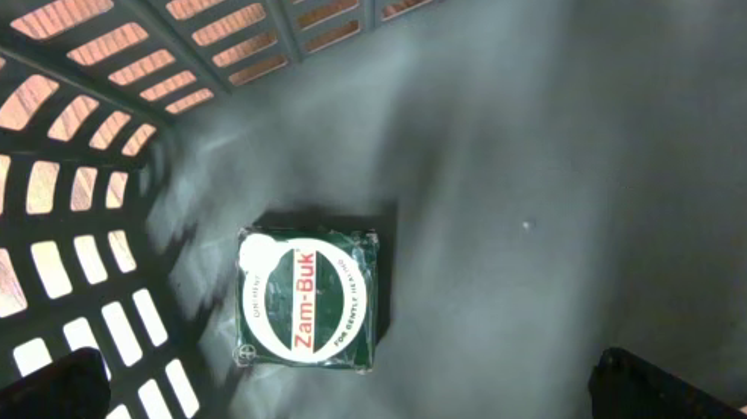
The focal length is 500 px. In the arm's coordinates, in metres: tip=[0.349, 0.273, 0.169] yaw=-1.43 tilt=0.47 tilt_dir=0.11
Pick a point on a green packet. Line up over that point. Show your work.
Green packet: pixel (305, 269)
Going straight down, the gripper lands at: (337, 281)
Error right in the picture ≈ -0.014 m
Error up in the picture ≈ 0.006 m
Picture right, in the arm's axes = (cos(yaw), sin(yaw)) = (cos(-1.43), sin(-1.43)) = (0.140, -0.990)
Picture up, in the arm's axes = (-sin(yaw), cos(yaw)) = (0.990, 0.140)
Move = error right × picture right + error up × picture up = -0.014 × (0.140, -0.990) + 0.006 × (0.990, 0.140) = (0.004, 0.015) m
New position = tip + move = (0.349, 0.273) + (0.004, 0.015) = (0.353, 0.288) m
Length of the move = √(0.004² + 0.015²) = 0.016 m
Already lined up (within 0.02 m)? 0.016 < 0.02, so yes
